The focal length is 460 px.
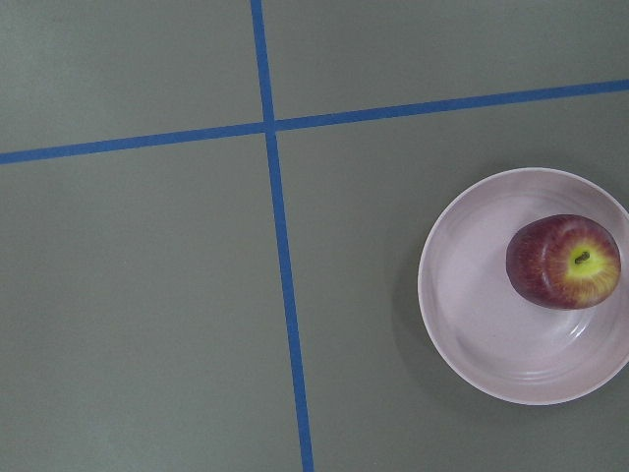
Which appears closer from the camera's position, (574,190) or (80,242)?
(574,190)

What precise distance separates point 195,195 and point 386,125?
0.188 meters

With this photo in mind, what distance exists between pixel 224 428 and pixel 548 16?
0.483 metres

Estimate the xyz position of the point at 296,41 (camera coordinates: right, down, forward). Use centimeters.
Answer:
(-1.7, -18.3, 42.5)

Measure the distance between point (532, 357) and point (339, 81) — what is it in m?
0.305

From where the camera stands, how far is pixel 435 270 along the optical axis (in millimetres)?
407

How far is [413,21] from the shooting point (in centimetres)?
42.4

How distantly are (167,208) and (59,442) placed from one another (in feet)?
0.777

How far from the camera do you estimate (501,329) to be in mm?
407

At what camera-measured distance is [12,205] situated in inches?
16.76

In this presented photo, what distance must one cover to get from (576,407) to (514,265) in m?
0.153

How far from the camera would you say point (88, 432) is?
41.7 centimetres

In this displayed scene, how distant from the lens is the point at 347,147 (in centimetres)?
42.1

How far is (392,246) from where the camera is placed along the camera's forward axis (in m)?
0.417

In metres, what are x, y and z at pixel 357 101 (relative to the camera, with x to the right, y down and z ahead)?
(0.039, -0.126, 0.422)

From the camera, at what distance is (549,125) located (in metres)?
0.418

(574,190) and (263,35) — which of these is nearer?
(574,190)

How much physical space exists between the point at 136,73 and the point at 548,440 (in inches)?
19.91

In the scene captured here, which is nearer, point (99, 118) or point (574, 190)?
point (574, 190)

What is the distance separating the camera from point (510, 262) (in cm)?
37.8

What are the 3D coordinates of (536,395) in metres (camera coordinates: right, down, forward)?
(0.190, 0.136, 0.392)
